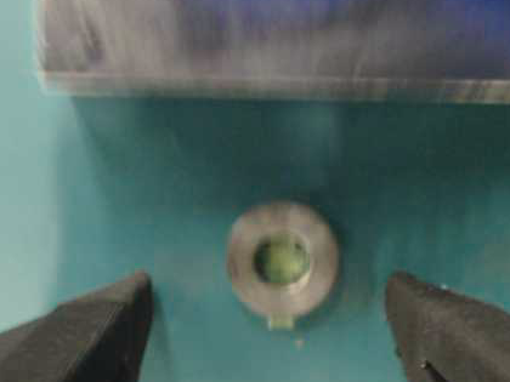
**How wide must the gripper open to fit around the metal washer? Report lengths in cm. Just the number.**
2.4

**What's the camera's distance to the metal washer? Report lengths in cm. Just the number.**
16.7

